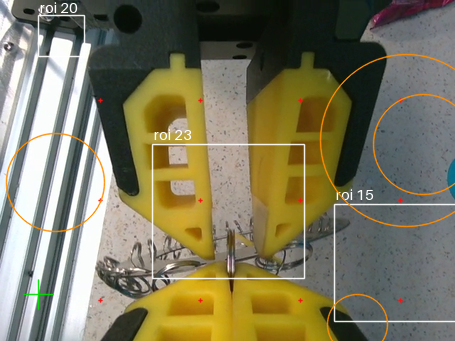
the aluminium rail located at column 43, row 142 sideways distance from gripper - Left: 7.4 in
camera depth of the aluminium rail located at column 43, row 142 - 10.9 in
